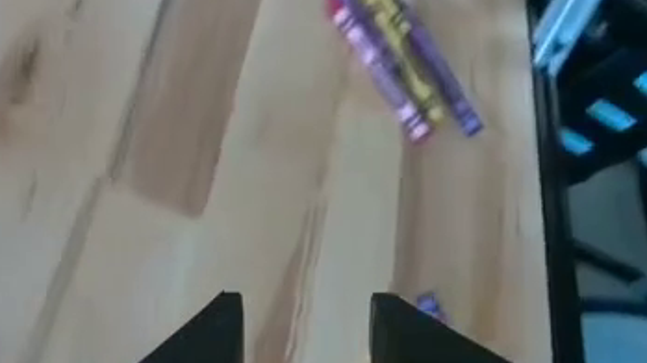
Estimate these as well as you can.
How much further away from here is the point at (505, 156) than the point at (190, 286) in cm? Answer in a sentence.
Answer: Relative to the camera, the point at (505, 156) is deeper than the point at (190, 286) by 13.8cm.
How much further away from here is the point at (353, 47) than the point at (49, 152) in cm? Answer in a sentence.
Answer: Relative to the camera, the point at (353, 47) is deeper than the point at (49, 152) by 11.6cm.
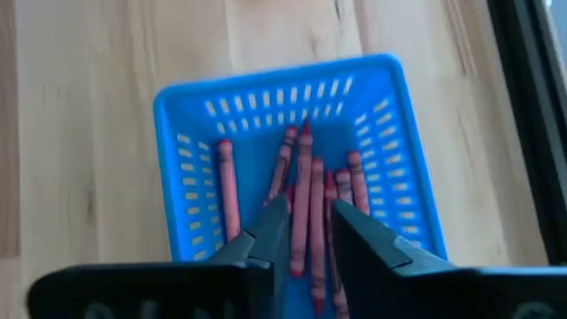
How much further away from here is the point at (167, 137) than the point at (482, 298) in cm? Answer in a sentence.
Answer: Relative to the camera, the point at (167, 137) is deeper than the point at (482, 298) by 8.7cm.
